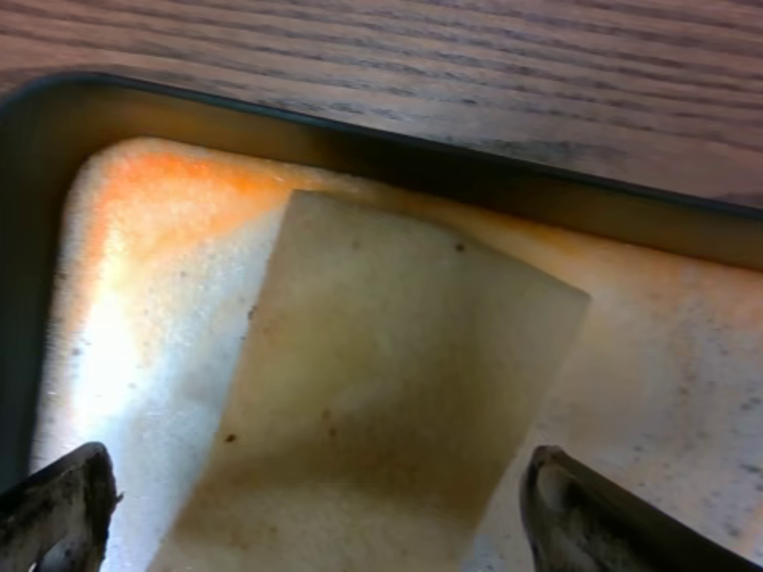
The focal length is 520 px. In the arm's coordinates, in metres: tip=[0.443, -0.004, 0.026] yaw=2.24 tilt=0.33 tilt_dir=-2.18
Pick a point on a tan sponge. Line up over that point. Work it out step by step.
Tan sponge: at (387, 382)
Where the gripper would land: (322, 442)
Offset right in the image ~ 0.013 m
Offset up in the image ~ 0.013 m
Image right, in the arm's axes = (cos(yaw), sin(yaw)) = (cos(2.24), sin(2.24)) = (-0.620, 0.784)
Image up, in the arm's axes = (-sin(yaw), cos(yaw)) = (-0.784, -0.620)
Move = offset right * image right + offset up * image up = 0.013 * (-0.620, 0.784) + 0.013 * (-0.784, -0.620) = (-0.018, 0.002) m
Target = tip + move = (0.443, -0.004) + (-0.018, 0.002) = (0.425, -0.002) m
Distance to move = sqrt((-0.018)**2 + 0.002**2) = 0.018 m
Lined up to begin with (within 0.02 m)? 0.018 < 0.02, so yes
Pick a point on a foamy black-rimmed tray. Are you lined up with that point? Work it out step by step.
Foamy black-rimmed tray: at (2, 239)
Where the gripper would land: (322, 442)
Offset right in the image ~ -0.061 m
Offset up in the image ~ 0.042 m
Image right, in the arm's axes = (cos(yaw), sin(yaw)) = (cos(2.24), sin(2.24)) = (-0.620, 0.784)
Image up, in the arm's axes = (-sin(yaw), cos(yaw)) = (-0.784, -0.620)
Move = offset right * image right + offset up * image up = -0.061 * (-0.620, 0.784) + 0.042 * (-0.784, -0.620) = (0.005, -0.074) m
Target = tip + move = (0.443, -0.004) + (0.005, -0.074) = (0.448, -0.078) m
Distance to move = sqrt(0.005**2 + (-0.074)**2) = 0.074 m
Lined up (within 0.02 m)? 0.074 >= 0.02, so no
